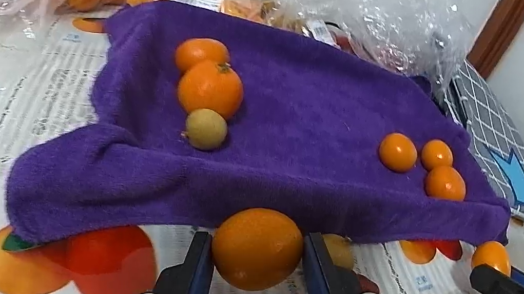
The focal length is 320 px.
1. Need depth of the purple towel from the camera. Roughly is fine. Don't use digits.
Twenty-eight centimetres
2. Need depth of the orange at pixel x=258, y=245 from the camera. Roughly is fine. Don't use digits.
Eleven centimetres
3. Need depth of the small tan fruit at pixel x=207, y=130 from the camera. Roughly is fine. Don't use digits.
Eighteen centimetres
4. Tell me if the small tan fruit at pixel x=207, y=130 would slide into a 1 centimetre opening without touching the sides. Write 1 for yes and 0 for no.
0
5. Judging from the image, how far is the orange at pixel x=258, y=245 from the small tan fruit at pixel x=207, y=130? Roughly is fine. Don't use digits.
Nine centimetres
